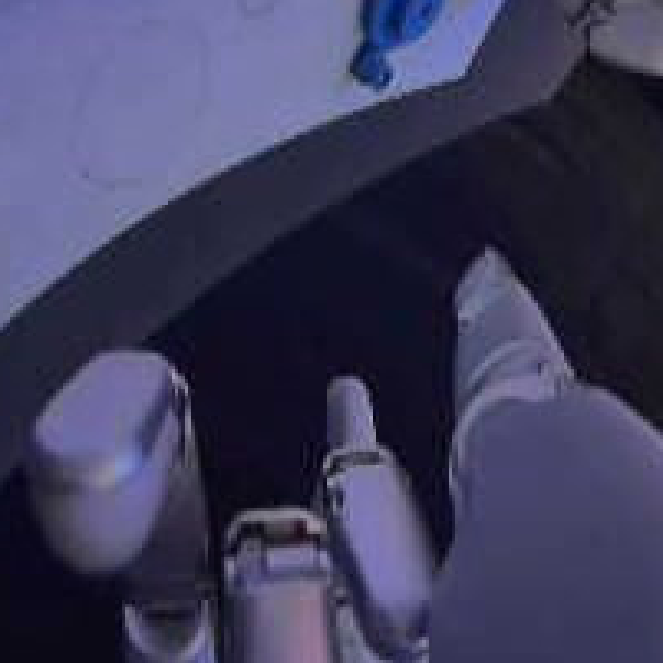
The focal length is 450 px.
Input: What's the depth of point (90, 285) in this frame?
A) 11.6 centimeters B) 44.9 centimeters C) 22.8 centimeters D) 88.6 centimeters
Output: C
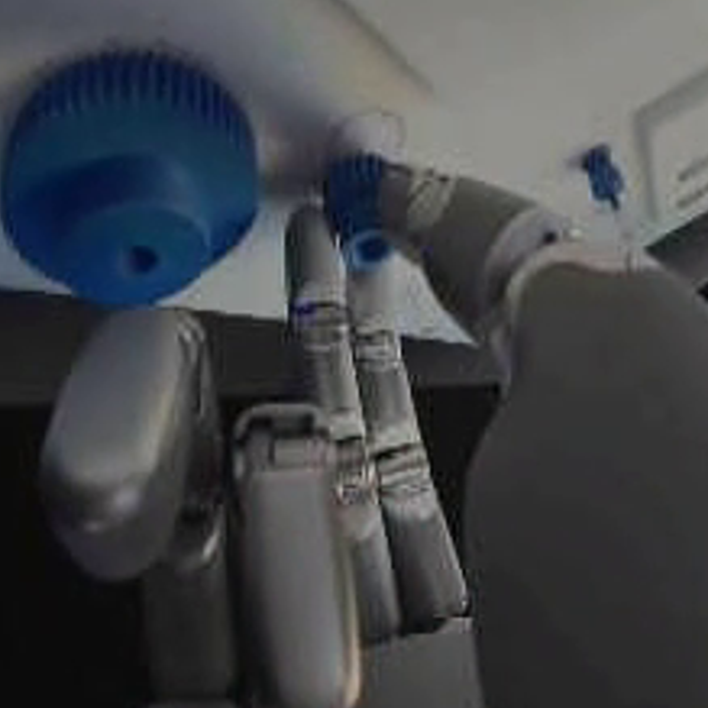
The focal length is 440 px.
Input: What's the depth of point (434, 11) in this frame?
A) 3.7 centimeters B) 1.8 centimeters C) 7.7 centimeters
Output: C
